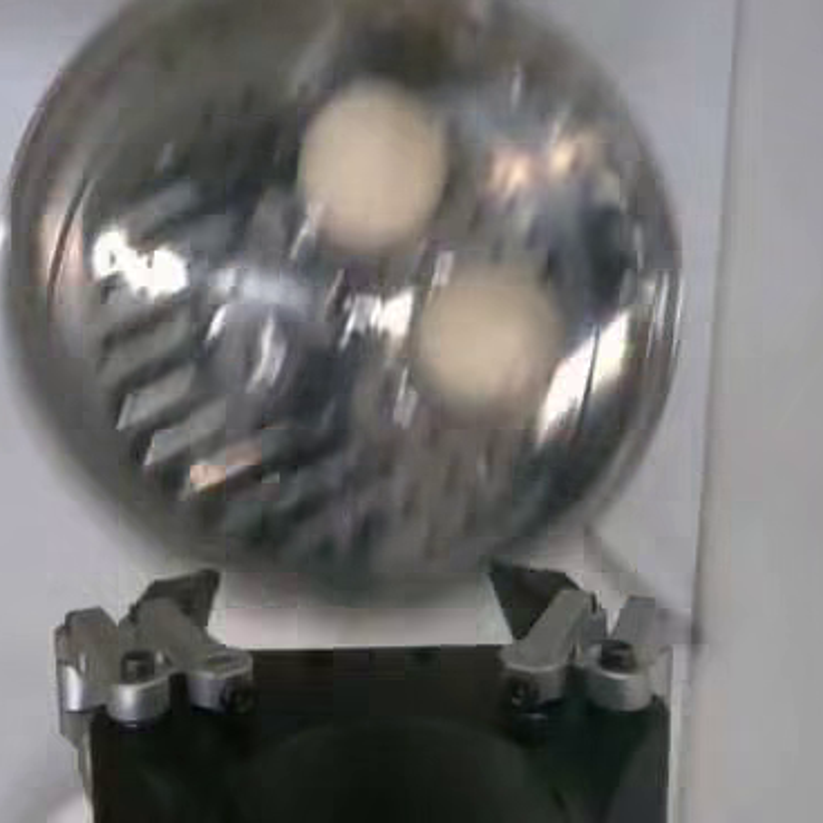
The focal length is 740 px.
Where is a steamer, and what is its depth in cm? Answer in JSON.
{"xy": [177, 423], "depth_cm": 36.8}
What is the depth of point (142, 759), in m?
0.136
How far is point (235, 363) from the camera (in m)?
0.376
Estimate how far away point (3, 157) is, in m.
0.522
